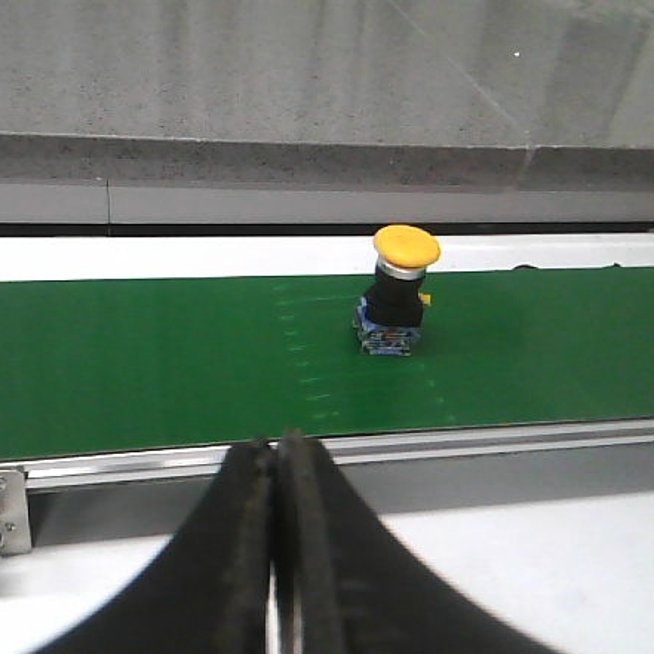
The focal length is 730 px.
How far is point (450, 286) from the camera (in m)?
0.507
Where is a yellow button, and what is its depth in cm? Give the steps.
Position in the image: (407, 246)
Opposite edges: (375, 246), (439, 246)
Size in the image = 439 − 375 = 64 px
True size ≈ 3.6 cm
Depth = focal length × true size / size in the image = 730 × 3.6 / 64 = 41.1 cm
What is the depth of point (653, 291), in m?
0.523
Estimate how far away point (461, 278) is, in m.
0.516
